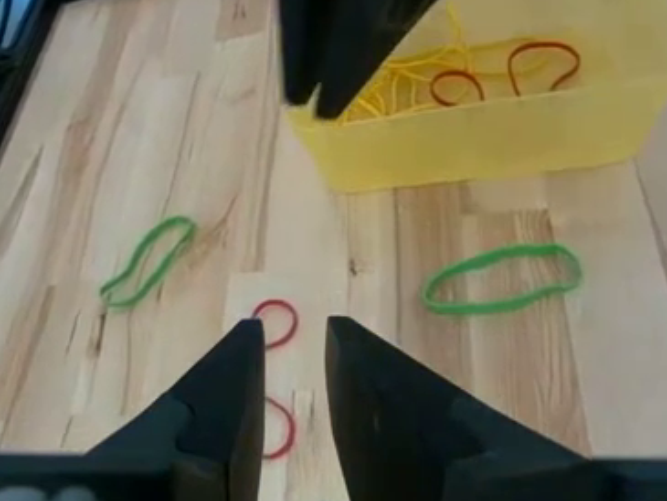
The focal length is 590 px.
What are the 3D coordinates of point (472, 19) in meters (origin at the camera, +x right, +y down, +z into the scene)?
(0.086, -0.146, 0.388)

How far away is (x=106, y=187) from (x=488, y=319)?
0.272 meters

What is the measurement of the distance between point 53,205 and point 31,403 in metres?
0.152

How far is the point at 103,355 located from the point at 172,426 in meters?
0.301

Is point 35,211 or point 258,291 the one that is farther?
point 35,211

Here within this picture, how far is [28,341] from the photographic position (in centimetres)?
35.4

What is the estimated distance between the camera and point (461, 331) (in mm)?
305

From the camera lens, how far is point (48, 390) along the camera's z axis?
332 mm

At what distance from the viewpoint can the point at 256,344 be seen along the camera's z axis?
0.304 feet

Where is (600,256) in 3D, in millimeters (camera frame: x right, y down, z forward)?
(129, 3, 312)

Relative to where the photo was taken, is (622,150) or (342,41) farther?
(622,150)

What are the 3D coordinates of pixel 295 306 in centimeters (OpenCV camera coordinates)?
(-2.2, 3.1, 33.0)

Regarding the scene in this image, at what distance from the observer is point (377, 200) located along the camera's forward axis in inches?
14.03

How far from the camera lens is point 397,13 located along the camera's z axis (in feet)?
0.606

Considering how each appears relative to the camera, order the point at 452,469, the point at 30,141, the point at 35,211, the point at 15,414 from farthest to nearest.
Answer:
the point at 30,141, the point at 35,211, the point at 15,414, the point at 452,469

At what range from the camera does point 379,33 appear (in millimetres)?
183

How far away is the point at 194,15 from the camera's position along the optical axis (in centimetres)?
49.3

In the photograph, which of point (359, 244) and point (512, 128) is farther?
point (359, 244)

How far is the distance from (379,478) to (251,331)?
0.105 feet

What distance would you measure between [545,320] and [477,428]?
247 mm

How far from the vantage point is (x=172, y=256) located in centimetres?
36.5

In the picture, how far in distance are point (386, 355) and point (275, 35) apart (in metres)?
0.413

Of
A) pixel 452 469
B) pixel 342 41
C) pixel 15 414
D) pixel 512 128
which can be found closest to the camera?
pixel 452 469
